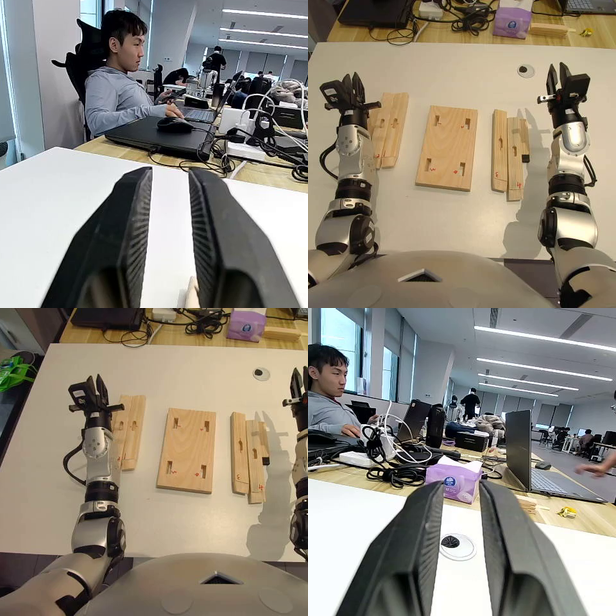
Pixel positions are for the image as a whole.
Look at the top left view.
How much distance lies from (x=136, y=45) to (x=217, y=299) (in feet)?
3.76

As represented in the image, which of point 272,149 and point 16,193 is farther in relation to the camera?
point 272,149

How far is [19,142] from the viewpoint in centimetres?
147.4

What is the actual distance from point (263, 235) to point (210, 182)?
0.02 m

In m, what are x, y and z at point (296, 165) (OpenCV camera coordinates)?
(0.352, 0.027, 0.509)

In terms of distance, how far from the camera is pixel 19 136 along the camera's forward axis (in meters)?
1.46

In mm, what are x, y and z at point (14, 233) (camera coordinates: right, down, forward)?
(-145, 84, 235)

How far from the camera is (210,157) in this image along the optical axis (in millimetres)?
524

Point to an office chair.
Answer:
[79, 60]

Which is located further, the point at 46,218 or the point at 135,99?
the point at 135,99

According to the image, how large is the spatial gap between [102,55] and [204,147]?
798 millimetres

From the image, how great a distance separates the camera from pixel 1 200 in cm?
29.1

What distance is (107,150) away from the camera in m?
0.52

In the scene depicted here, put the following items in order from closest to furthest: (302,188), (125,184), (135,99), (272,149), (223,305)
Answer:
(223,305) < (125,184) < (302,188) < (272,149) < (135,99)

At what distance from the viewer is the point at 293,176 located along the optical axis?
45.3cm

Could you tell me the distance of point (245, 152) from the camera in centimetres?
52.4

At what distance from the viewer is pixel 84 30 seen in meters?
1.02

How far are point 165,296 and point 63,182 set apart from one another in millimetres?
245
